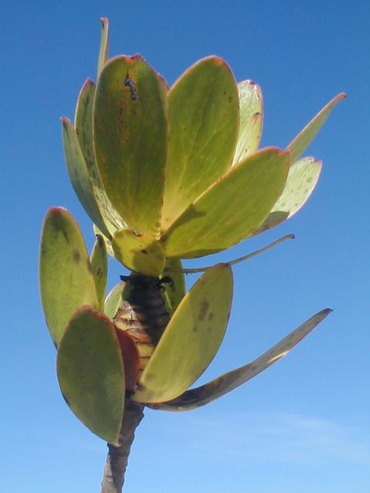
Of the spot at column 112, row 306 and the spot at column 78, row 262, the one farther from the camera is the spot at column 112, row 306.
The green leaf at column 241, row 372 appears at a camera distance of 52.8 centimeters.
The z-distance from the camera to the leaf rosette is 54.3 centimeters.
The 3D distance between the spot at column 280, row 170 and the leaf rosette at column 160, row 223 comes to 7.6 centimeters.
